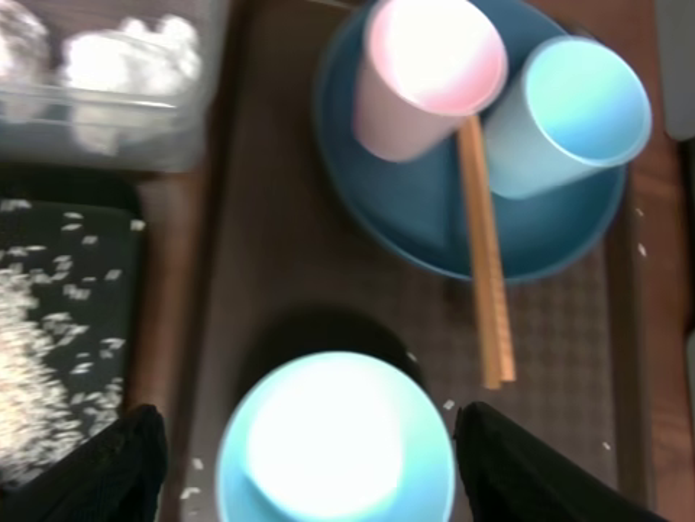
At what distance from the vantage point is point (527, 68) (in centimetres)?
26.1

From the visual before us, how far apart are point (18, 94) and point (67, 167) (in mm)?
75

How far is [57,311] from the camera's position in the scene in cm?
26.0

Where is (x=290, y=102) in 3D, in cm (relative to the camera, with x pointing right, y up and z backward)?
(-4.0, 11.0, -32.3)

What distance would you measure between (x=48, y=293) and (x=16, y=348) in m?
0.04

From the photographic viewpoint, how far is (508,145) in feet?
0.94

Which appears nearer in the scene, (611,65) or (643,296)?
(611,65)

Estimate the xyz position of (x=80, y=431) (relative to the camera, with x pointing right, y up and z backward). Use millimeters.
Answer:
(-150, -95, -250)

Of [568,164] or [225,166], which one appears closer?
[568,164]

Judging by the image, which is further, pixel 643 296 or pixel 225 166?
pixel 643 296

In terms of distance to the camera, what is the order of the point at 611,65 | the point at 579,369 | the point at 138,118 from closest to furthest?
the point at 138,118
the point at 611,65
the point at 579,369

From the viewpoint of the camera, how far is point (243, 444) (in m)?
0.25

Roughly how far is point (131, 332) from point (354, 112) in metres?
0.19

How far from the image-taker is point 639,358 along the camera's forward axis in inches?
13.31

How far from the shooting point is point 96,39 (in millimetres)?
263

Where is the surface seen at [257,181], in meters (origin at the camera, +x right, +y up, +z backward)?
(-0.060, 0.052, -0.306)

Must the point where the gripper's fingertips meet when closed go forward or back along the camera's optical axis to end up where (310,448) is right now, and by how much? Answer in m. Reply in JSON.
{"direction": "forward", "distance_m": 0.175}

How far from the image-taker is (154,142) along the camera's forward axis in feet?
0.82

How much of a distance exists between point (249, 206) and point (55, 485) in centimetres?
25.2

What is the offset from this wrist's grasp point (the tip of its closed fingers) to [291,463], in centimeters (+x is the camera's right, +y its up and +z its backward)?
(-2.3, -8.2, -17.2)

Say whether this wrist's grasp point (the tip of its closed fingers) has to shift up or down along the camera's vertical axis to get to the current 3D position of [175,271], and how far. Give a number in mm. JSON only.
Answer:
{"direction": "up", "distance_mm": 27}

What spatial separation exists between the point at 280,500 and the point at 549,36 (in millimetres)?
343

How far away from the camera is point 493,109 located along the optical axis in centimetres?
32.3

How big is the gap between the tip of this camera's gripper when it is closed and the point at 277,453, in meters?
0.19

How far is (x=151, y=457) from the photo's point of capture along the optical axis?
0.09m

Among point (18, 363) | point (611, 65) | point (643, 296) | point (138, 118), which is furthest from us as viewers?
point (643, 296)

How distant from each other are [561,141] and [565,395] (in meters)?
0.17
